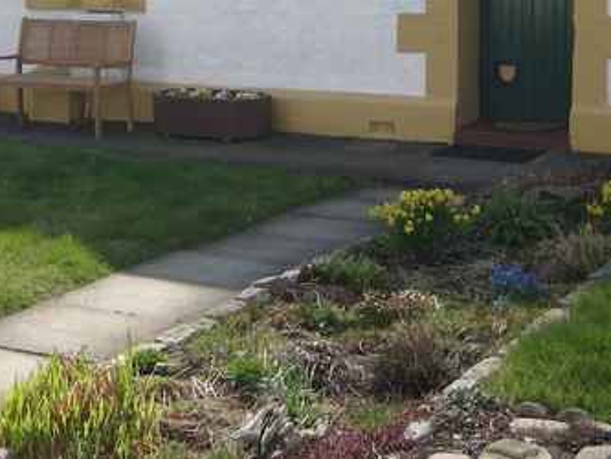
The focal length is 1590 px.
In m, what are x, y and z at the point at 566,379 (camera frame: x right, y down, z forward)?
(1.00, 0.57, 6.07)

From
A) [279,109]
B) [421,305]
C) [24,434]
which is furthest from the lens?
[279,109]

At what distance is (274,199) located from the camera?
10.4 metres

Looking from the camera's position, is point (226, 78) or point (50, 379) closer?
point (50, 379)

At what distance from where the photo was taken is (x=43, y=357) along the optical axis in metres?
6.89

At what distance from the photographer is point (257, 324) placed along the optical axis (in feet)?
23.7

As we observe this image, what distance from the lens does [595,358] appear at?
247 inches

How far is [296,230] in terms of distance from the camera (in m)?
9.59

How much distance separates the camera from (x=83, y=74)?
47.5 feet

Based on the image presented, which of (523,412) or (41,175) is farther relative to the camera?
(41,175)

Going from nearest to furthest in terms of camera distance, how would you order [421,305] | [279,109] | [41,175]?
[421,305]
[41,175]
[279,109]

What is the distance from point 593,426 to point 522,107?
7804 mm

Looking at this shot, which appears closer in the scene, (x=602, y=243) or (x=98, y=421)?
(x=98, y=421)

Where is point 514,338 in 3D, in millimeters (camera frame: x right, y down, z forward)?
(890, 464, 6754)

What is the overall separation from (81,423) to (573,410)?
1.76 metres

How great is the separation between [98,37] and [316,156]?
2.81 metres

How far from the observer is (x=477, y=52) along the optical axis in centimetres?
1314

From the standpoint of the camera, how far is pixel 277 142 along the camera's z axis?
1316 centimetres

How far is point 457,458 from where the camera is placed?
534 centimetres

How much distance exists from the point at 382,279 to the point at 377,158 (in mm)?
4415

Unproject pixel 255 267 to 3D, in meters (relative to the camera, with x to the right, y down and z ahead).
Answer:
(-0.27, 0.20, 8.59)

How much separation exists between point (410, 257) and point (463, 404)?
2.70 m

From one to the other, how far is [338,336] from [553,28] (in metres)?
6.44
